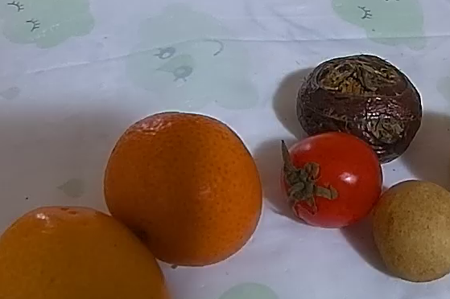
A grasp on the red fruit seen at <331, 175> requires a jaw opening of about 2.6 cm.
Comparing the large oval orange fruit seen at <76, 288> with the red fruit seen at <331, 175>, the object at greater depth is the red fruit.
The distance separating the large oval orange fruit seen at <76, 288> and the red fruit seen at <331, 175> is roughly 6.7 cm.
